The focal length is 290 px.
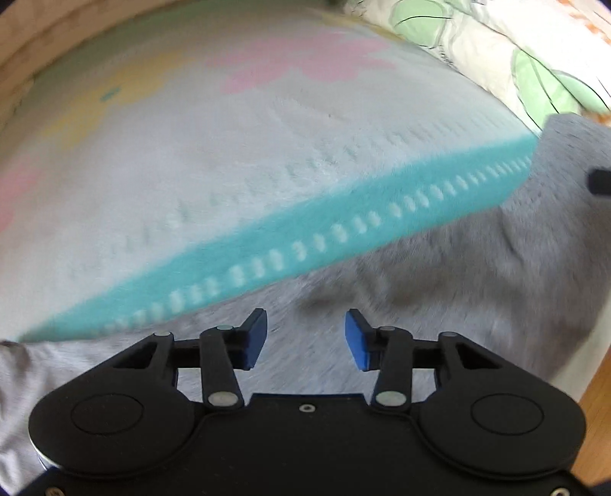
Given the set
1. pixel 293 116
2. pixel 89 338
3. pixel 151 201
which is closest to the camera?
pixel 89 338

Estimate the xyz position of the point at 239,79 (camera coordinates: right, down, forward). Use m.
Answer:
(-0.109, -0.256, 0.364)

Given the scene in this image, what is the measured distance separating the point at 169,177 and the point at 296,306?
0.634ft

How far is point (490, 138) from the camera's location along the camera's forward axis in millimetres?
311

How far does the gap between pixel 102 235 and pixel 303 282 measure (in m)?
0.21

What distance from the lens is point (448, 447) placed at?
4.3cm

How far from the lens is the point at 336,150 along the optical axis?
280 millimetres

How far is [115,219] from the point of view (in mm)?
244

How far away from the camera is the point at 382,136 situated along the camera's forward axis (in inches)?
11.51

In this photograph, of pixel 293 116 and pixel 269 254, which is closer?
pixel 269 254

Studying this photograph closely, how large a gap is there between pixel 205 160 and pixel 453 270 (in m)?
0.26

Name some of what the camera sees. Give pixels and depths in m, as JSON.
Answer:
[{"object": "grey speckled pants", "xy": [477, 267], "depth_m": 0.211}, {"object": "blanket", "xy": [228, 152], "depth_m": 0.281}]

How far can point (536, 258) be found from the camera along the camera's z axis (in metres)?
0.22

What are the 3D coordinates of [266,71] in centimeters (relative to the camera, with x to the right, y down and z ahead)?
(-7.0, -27.2, 37.2)

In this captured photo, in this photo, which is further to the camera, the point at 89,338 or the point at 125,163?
the point at 125,163

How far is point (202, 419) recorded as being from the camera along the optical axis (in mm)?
54

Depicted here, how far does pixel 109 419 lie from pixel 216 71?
48.6 cm

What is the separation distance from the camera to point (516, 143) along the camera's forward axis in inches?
12.34
